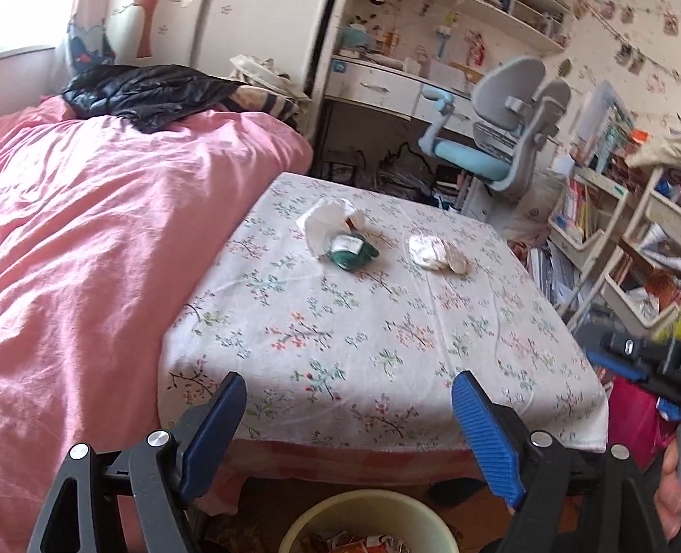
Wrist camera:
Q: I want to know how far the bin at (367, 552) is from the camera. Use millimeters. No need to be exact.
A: 331
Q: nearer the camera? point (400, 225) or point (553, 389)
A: point (553, 389)
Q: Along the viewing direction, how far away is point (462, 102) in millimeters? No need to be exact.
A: 1213
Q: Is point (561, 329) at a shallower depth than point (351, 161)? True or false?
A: true
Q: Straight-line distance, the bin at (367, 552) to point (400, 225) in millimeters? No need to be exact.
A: 560
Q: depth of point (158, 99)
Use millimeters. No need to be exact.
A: 680
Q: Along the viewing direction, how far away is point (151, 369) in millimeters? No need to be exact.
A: 210
